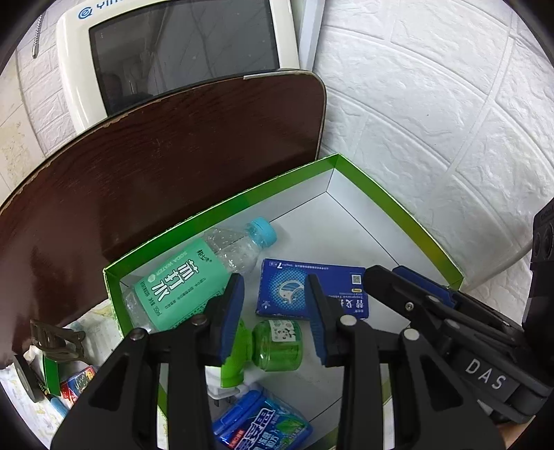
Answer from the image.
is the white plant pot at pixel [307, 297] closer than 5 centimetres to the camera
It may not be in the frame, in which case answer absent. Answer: absent
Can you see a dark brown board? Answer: yes
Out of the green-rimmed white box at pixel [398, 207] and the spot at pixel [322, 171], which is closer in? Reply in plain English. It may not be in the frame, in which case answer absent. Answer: The green-rimmed white box at pixel [398, 207] is nearer the lens.
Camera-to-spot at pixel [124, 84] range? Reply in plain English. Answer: It's 9.5 centimetres away.
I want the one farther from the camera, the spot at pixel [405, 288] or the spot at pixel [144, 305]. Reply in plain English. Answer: My answer is the spot at pixel [144, 305].
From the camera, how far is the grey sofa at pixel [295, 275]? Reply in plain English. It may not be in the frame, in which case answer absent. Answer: absent
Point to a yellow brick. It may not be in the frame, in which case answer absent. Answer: absent
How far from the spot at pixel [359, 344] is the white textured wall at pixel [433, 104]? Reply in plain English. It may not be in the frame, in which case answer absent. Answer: They're about 17.8 centimetres apart.
